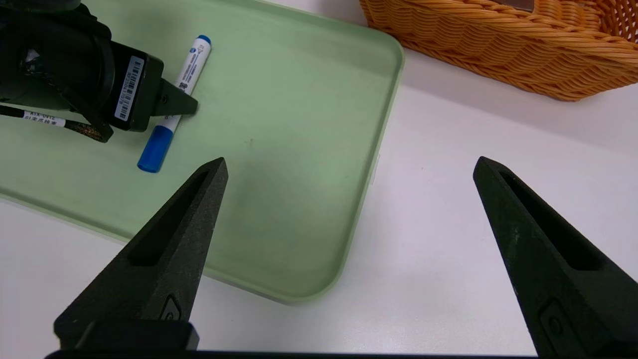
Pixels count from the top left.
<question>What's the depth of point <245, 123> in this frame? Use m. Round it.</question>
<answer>approx. 0.30 metres</answer>
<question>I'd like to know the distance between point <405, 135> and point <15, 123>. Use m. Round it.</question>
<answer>approx. 0.36 metres</answer>
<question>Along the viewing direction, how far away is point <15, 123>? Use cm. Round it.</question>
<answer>approx. 29 centimetres</answer>
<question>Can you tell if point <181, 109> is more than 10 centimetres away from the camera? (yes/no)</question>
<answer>yes</answer>
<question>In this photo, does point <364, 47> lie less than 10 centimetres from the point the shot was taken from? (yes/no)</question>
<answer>no</answer>
